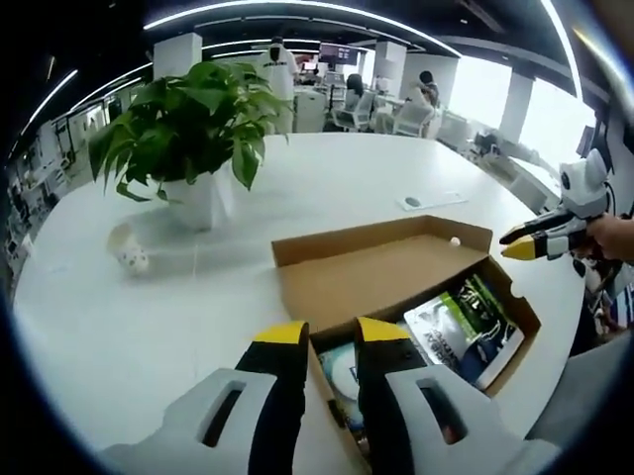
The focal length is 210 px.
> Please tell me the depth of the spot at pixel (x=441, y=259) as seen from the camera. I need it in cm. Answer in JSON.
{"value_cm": 27.0}
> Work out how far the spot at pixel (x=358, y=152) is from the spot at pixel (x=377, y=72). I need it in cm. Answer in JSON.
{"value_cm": 342.2}
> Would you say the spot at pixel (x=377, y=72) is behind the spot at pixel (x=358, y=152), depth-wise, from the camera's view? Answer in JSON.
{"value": true}
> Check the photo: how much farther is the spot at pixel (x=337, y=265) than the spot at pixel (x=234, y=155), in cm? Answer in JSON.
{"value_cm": 6.1}
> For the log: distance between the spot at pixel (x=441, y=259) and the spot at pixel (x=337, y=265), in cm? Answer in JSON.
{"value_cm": 15.4}
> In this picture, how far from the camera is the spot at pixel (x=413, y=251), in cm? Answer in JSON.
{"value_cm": 31.4}
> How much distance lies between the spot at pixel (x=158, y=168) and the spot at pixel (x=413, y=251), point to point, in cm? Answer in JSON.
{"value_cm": 41.0}
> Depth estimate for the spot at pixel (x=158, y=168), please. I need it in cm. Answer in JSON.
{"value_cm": 22.0}
